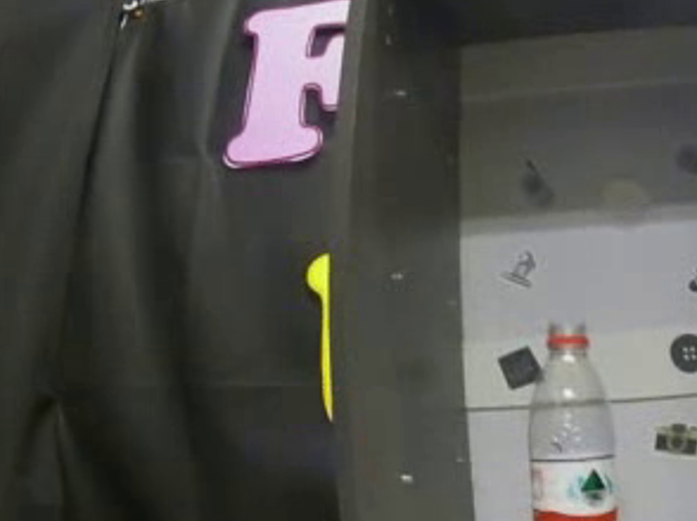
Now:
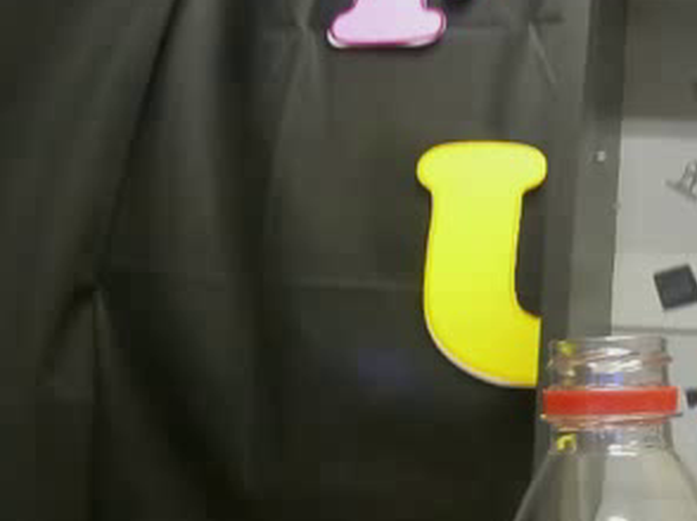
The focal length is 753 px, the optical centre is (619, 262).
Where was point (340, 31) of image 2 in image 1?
[233, 152]
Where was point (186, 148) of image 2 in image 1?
[113, 267]
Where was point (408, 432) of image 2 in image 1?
[322, 511]
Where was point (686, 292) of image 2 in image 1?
[528, 372]
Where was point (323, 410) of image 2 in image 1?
[254, 498]
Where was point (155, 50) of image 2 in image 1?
[79, 177]
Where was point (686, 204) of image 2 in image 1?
[521, 292]
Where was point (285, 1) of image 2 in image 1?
[186, 126]
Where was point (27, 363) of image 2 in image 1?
out of view
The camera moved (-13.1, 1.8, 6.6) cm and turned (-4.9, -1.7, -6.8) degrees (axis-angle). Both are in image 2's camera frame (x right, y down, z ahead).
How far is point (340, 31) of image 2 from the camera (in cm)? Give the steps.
In image 1: (233, 152)
Lens distortion: too large to triangulate
Depth by eye ≈ 95.0 cm
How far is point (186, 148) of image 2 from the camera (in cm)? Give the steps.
In image 1: (113, 267)
Lens distortion: too large to triangulate
Depth by eye ≈ 92.1 cm
